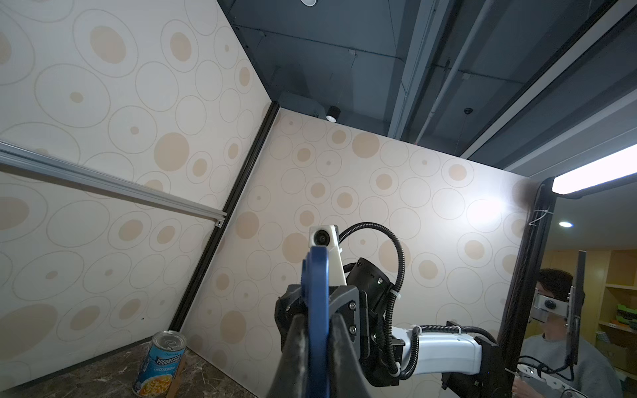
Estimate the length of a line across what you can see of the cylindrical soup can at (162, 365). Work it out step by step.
Actual size ≈ 8.3 cm
Endpoints: (144, 358), (176, 371)
Apparent size = √((176 − 144)² + (371 − 358)²) = 35 px
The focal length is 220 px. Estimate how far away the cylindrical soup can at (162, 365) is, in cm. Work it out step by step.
Distance from the camera = focal length × actual size ÷ apparent size = 220 × 8.3 ÷ 35 = 52.2 cm
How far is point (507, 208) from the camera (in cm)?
72.0
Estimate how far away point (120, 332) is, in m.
0.655
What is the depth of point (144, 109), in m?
0.521
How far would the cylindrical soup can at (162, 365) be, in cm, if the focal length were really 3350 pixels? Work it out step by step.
Distance from the camera = focal length × actual size ÷ apparent size = 3350 × 8.3 ÷ 35 = 794.4 cm
